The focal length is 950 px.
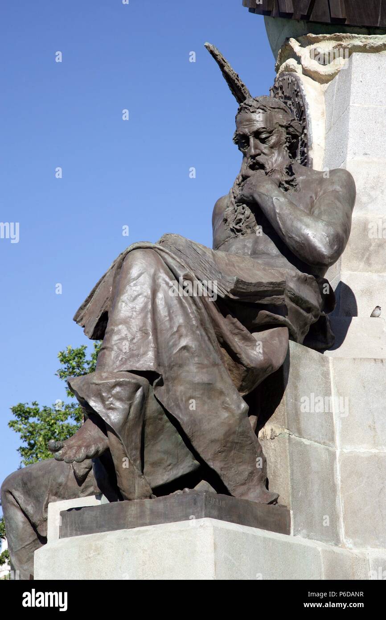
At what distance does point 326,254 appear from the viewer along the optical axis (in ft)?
20.5

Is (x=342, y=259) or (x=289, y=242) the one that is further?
(x=342, y=259)

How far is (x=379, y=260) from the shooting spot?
7555 millimetres

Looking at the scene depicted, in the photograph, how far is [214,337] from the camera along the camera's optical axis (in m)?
5.62

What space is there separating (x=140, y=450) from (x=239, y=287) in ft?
3.75

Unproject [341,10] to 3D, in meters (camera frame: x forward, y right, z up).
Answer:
(8.41, 1.32, 2.66)

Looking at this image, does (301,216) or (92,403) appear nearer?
(92,403)

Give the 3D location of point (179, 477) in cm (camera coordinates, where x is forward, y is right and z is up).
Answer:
(555, -8, -99)

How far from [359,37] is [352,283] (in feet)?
7.72

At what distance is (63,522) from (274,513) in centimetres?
122

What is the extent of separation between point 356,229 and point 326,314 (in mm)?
1066

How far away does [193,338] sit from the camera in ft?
18.0

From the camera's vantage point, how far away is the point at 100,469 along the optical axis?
5.59 meters

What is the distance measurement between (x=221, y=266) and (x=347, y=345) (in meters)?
1.63

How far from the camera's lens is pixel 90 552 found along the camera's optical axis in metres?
5.13

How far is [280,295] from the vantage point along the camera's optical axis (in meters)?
5.97

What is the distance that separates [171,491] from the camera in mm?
5637

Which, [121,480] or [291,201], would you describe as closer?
[121,480]

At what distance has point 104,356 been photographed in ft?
17.7

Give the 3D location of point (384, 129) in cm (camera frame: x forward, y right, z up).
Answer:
(802, 163, 153)

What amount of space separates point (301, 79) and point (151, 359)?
411 cm
